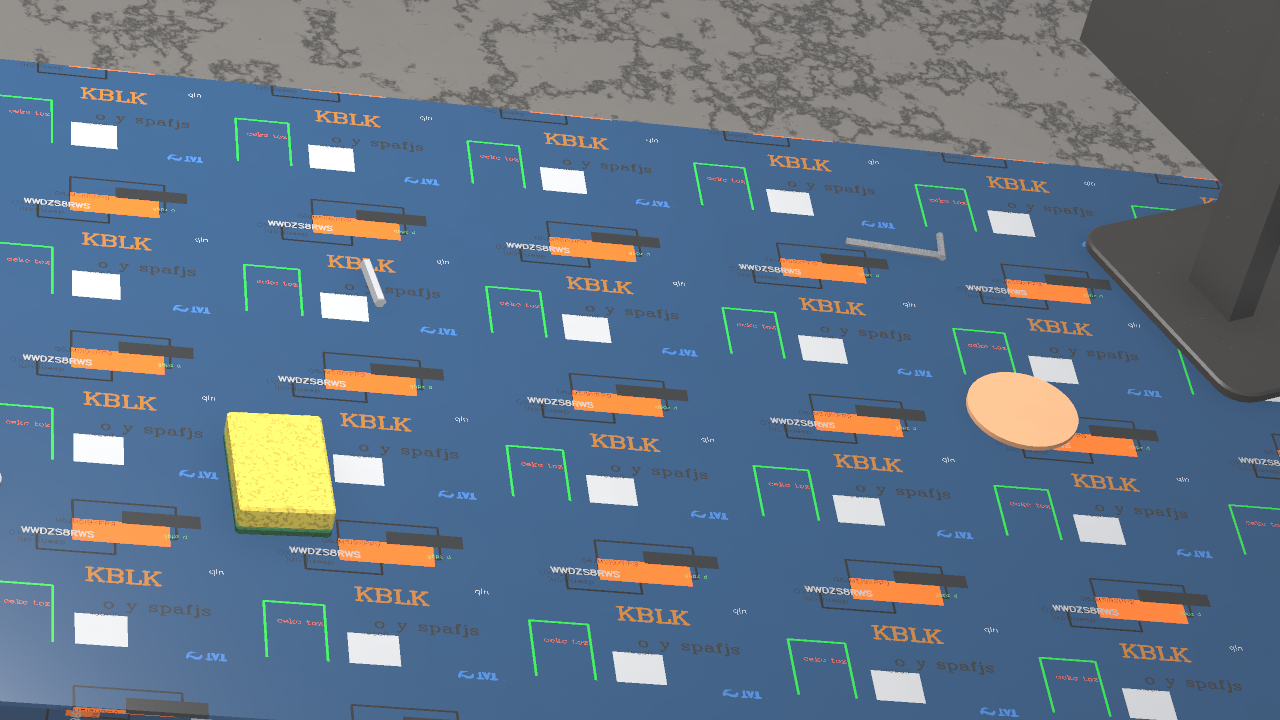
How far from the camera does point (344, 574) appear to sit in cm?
286.5

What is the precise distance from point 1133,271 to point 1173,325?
68 mm

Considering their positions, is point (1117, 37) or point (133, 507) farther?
point (1117, 37)

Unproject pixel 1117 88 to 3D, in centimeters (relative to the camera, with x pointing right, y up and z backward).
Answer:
(58.9, 33.5, -514.3)

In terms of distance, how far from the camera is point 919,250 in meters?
3.286

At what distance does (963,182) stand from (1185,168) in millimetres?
1705

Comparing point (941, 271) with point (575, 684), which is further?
point (941, 271)

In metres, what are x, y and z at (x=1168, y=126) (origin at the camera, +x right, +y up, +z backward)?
(0.424, 0.187, -3.348)

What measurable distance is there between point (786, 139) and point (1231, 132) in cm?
35.9

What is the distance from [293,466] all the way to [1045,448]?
1.933ft

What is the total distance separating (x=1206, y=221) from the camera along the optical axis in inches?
133.42

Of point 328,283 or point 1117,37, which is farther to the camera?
point 1117,37

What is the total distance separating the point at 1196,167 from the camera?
5.043 meters

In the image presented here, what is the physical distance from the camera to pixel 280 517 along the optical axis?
287.1cm

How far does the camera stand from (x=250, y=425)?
2929mm

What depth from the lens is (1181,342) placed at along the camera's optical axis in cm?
325.5

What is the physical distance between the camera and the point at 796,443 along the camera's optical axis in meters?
3.075
